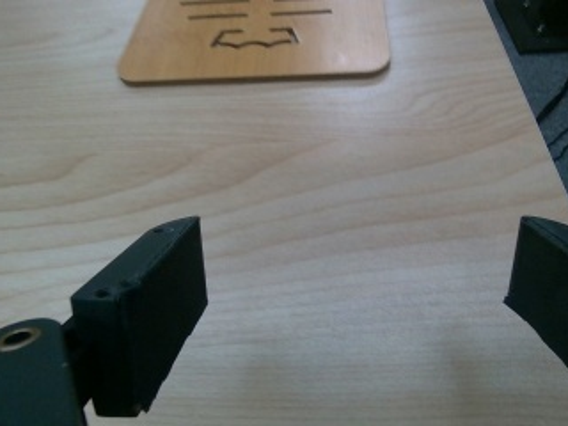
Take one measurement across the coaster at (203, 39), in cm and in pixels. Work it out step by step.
Actual size: about 13.9 cm
Opposite edges: (130, 41), (387, 41)
Size in pixels = 387 - 130 = 257 px
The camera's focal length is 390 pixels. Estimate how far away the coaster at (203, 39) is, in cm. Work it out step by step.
Distance = focal length * actual size / size in pixels = 390 * 13.9 / 257 = 21.1 cm
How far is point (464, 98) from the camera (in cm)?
17.8
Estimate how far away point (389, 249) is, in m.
0.140
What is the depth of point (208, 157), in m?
0.167
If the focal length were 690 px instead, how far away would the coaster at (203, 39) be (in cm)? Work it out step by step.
Distance = focal length * actual size / size in pixels = 690 * 13.9 / 257 = 37.3 cm
